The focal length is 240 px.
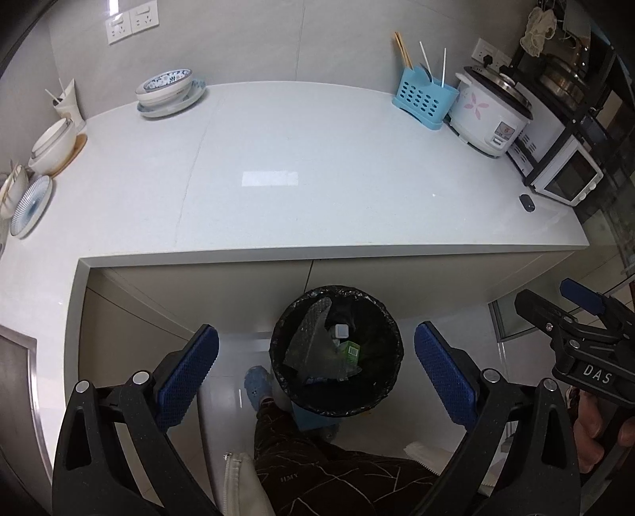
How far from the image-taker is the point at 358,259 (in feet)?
1.404

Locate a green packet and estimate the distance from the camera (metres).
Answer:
[351, 351], 0.640 metres

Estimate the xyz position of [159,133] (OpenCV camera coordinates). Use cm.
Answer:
(-35.0, -28.8, 41.2)

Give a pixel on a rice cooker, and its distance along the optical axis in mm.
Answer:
(490,113), 426 mm

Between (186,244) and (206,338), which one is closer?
(206,338)

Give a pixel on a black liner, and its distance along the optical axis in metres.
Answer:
(387, 381), 0.464 metres

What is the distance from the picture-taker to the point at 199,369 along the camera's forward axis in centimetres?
8.6

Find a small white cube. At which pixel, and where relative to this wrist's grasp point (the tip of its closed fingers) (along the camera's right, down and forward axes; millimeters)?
[342,330], offset (78, 162, 539)

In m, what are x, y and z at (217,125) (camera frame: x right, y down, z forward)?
(-0.208, -0.290, 0.433)

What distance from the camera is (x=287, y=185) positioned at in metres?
0.373

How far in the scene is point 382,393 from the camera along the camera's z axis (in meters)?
0.440

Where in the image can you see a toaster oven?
(568, 175)

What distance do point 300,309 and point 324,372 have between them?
0.218 metres

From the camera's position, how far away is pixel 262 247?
1.048ft

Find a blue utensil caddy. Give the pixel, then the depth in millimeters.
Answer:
(425,97), 492 millimeters

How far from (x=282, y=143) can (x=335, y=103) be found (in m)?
0.237

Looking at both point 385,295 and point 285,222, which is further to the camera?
point 385,295

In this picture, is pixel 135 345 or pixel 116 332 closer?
pixel 116 332

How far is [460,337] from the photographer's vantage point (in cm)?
118.8

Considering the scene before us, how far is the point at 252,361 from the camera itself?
3.305 ft

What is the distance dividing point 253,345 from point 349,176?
2.951 ft

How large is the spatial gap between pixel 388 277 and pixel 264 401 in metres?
0.722

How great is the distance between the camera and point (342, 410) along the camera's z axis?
0.428 metres
